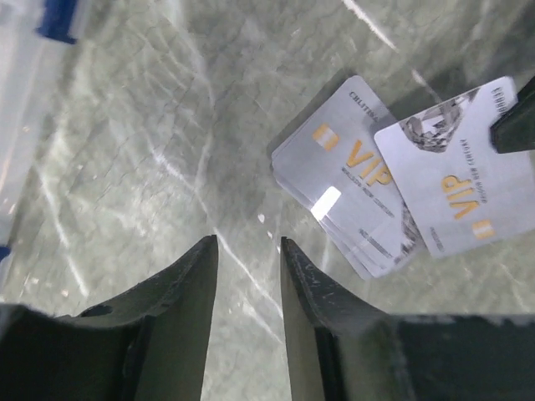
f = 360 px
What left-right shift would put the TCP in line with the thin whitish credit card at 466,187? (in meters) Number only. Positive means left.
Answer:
-0.102
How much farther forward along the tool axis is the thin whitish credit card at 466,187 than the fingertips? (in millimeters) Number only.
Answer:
33
